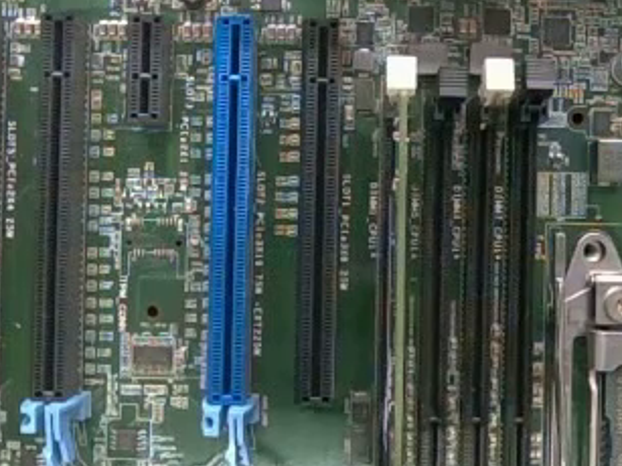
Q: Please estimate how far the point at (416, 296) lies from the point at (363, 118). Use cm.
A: ~4.6 cm
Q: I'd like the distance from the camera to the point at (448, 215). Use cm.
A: 19.4 cm or so.
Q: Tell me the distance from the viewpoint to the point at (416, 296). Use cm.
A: Estimated at 19.5 cm.
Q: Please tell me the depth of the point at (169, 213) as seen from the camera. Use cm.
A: 19.8 cm or so.
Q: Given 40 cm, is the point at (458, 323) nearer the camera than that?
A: Yes.
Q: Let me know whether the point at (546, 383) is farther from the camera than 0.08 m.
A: Yes.
